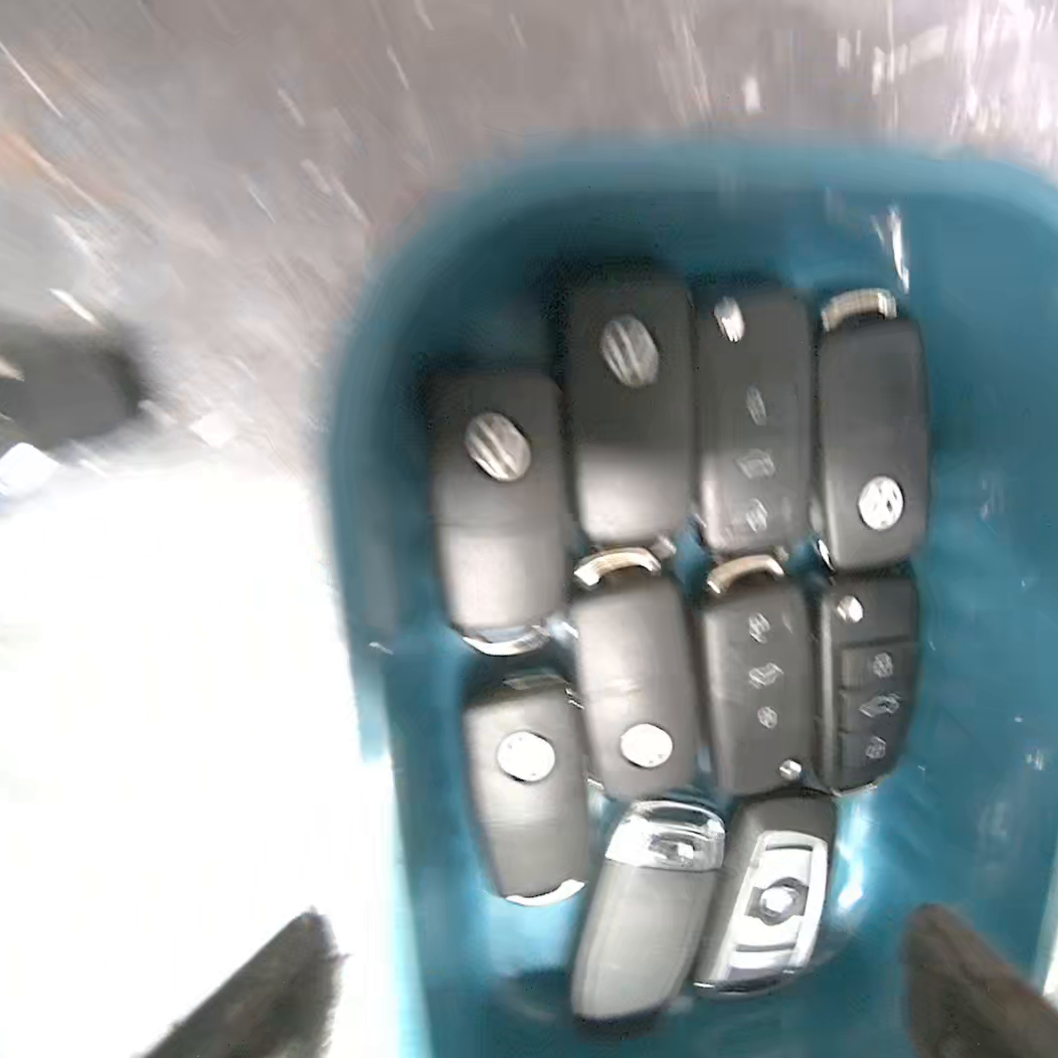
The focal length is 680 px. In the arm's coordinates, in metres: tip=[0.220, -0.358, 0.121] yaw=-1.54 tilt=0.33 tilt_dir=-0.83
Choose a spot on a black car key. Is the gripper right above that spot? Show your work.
Black car key: at (872, 377)
Where the gripper would land: (534, 694)
Error right in the image: about 0.091 m
Error up in the image: about 0.075 m
Image right, in the arm's axes = (cos(yaw), sin(yaw)) = (cos(-1.54), sin(-1.54)) = (0.031, -1.000)
Image up, in the arm's axes = (-sin(yaw), cos(yaw)) = (1.000, 0.031)
Move = error right * image right + error up * image up = 0.091 * (0.031, -1.000) + 0.075 * (1.000, 0.031) = (0.078, -0.089) m
New position = tip + move = (0.220, -0.358) + (0.078, -0.089) = (0.298, -0.447) m
Length of the move = sqrt(0.078^2 + (-0.089)^2) = 0.118 m
Lined up (within 0.02 m)? 0.118 >= 0.02, so no
